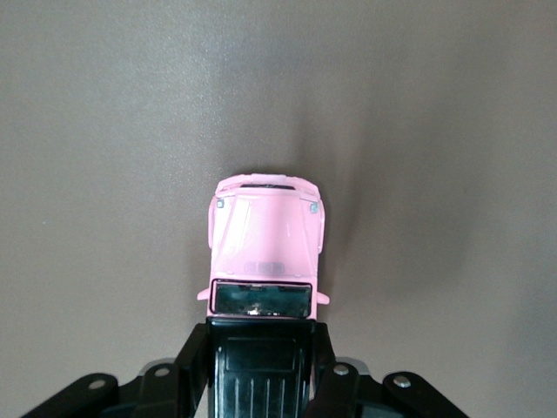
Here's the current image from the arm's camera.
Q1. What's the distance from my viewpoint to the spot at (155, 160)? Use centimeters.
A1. It's about 16.5 cm away.

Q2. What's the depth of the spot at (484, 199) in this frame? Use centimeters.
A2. Roughly 17.3 cm.

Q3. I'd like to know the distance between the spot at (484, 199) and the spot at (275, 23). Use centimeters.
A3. roughly 13.5 cm

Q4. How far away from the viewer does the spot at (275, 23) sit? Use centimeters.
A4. Its depth is about 15.0 cm.

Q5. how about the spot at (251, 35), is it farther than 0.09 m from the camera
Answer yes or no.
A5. yes

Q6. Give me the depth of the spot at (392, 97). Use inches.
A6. The spot at (392, 97) sits about 6.3 in away.

